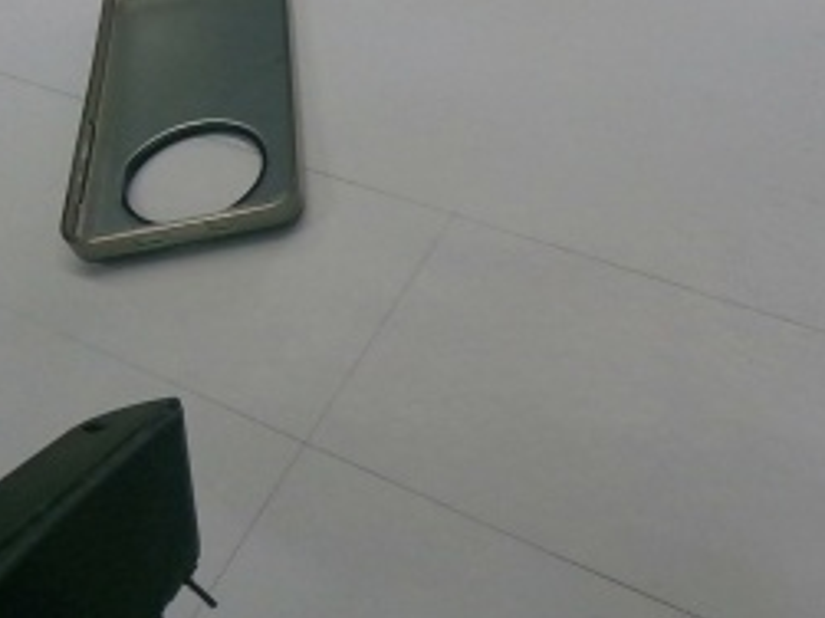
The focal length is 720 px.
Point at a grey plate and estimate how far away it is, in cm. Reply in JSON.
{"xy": [192, 50], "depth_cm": 29.8}
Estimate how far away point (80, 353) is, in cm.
22.6
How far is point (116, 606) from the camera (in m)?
0.073
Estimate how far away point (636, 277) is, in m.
0.223
